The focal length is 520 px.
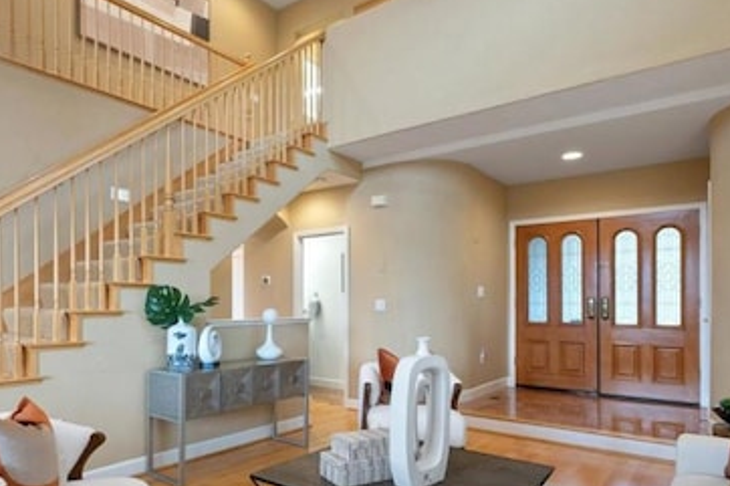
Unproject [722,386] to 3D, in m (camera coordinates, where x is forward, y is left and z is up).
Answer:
(4.27, -2.71, -1.14)

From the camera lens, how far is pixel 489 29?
14.5ft

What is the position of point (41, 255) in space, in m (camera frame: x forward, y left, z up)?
(3.74, 2.50, -0.10)

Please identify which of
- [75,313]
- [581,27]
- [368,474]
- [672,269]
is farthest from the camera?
[672,269]

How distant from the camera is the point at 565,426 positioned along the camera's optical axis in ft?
15.1

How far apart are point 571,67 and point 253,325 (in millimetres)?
2997

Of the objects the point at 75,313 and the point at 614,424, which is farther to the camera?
the point at 614,424

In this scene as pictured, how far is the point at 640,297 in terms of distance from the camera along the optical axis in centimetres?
608

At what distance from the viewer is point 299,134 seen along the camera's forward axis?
519 centimetres

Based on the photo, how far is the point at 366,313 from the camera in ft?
19.4

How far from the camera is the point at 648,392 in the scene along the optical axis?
5925 millimetres

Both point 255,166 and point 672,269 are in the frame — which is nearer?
point 255,166

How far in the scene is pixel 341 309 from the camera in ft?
20.7

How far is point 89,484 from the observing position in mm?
1904

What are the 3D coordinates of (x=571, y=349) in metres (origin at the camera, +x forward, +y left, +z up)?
(6.38, -2.38, -1.31)

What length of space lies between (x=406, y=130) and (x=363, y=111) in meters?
0.50

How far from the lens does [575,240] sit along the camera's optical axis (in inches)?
257

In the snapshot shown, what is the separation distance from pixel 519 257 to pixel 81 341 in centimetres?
537

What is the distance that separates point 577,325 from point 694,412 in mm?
1425

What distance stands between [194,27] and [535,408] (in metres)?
5.88

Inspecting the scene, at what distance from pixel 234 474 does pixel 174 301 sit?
4.13 ft

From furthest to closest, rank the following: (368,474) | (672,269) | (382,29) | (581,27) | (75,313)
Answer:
(672,269), (382,29), (581,27), (75,313), (368,474)

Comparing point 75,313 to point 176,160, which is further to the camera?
point 176,160
